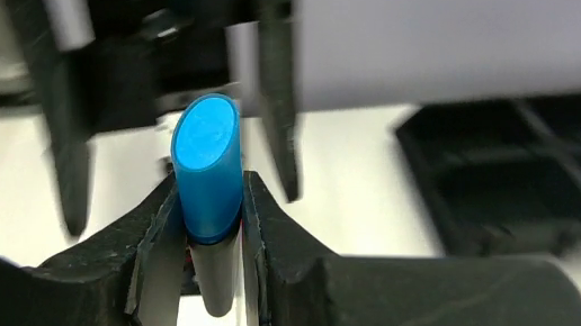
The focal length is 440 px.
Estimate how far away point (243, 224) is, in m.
0.09
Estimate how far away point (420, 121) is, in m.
0.70
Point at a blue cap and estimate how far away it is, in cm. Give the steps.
Position in the image: (205, 141)
Opposite edges: (174, 170), (241, 167)
Size in the image = √((241 − 174)² + (170 − 167)²) = 67 px
Real size ≈ 1.7 cm
Distance = focal length × real size ÷ size in the image = 440 × 1.7 ÷ 67 = 11.2 cm
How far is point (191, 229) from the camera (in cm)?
9.1
